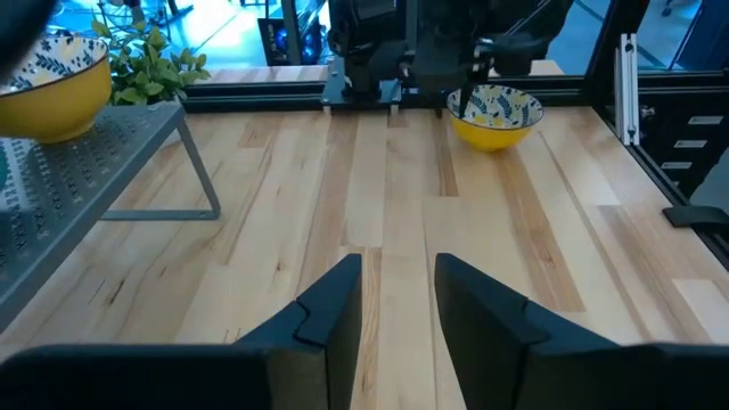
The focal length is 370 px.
Q: Would a 20 inches advance of the TCP along its approach vector fall short of the grey rack leg seen at [145, 214]? (Y/N)
A: N.
Q: Would a 4 inches advance of the TCP along its approach vector fall short of the yellow-patterned bowl seen at [57, 89]? (Y/N)
A: Y.
Q: Relative to the TCP, is the yellow-patterned bowl seen at [57, 89] off to the right? (Y/N)
A: N.
Q: Give the horizontal offset in the image from the fingertips to the grey rack leg seen at [145, 214]. Give it in inches.
A: Left: 10.7 inches.
Q: The yellow-patterned bowl seen at [57, 89]: how far above or below the gripper axis, as the wrist camera sees it (inches)?
A: Up: 1.8 inches.
